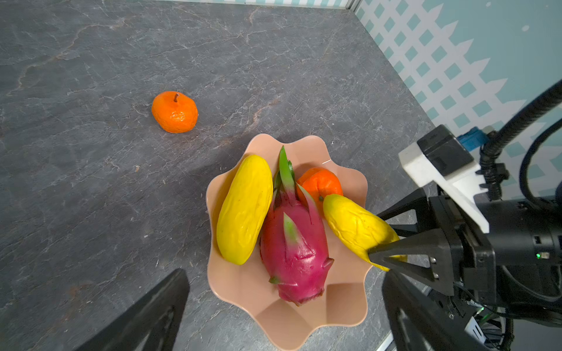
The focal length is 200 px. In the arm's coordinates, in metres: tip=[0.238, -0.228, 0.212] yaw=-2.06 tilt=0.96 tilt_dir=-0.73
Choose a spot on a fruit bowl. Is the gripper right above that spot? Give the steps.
Fruit bowl: at (241, 285)
Going straight down, the gripper lands at: (238, 278)
Error right in the picture ≈ 0.005 m
Error up in the picture ≈ -0.007 m
Picture right, in the arm's axes = (cos(yaw), sin(yaw)) = (cos(-2.06), sin(-2.06)) = (-0.470, -0.883)
Picture up, in the arm's axes = (-sin(yaw), cos(yaw)) = (0.883, -0.470)
Move = error right × picture right + error up × picture up = 0.005 × (-0.470, -0.883) + (-0.007) × (0.883, -0.470) = (-0.009, -0.001) m
Goal = tip + move = (0.238, -0.228) + (-0.009, -0.001) = (0.229, -0.229) m
Length of the move = √((-0.009)² + (-0.001)²) = 0.009 m
Lined up (within 0.02 m)? 0.009 < 0.02, so yes
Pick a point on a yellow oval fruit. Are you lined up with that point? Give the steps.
Yellow oval fruit: at (246, 202)
Going straight down, the gripper lands at: (238, 278)
Error right in the picture ≈ -0.002 m
Error up in the picture ≈ 0.072 m
Picture right, in the arm's axes = (cos(yaw), sin(yaw)) = (cos(-2.06), sin(-2.06)) = (-0.470, -0.883)
Picture up, in the arm's axes = (-sin(yaw), cos(yaw)) = (0.883, -0.470)
Move = error right × picture right + error up × picture up = -0.002 × (-0.470, -0.883) + 0.072 × (0.883, -0.470) = (0.065, -0.032) m
Goal = tip + move = (0.238, -0.228) + (0.065, -0.032) = (0.303, -0.260) m
Length of the move = √(0.065² + (-0.032)²) = 0.072 m
Lined up (within 0.02 m)? 0.072 ≥ 0.02, so no
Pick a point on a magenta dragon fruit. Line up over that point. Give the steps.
Magenta dragon fruit: at (293, 244)
Going straight down, the gripper lands at: (238, 278)
Error right in the picture ≈ 0.050 m
Error up in the picture ≈ 0.031 m
Picture right, in the arm's axes = (cos(yaw), sin(yaw)) = (cos(-2.06), sin(-2.06)) = (-0.470, -0.883)
Picture up, in the arm's axes = (-sin(yaw), cos(yaw)) = (0.883, -0.470)
Move = error right × picture right + error up × picture up = 0.050 × (-0.470, -0.883) + 0.031 × (0.883, -0.470) = (0.004, -0.059) m
Goal = tip + move = (0.238, -0.228) + (0.004, -0.059) = (0.242, -0.287) m
Length of the move = √(0.004² + (-0.059)²) = 0.059 m
Lined up before moving (within 0.02 m)? 0.059 ≥ 0.02, so no
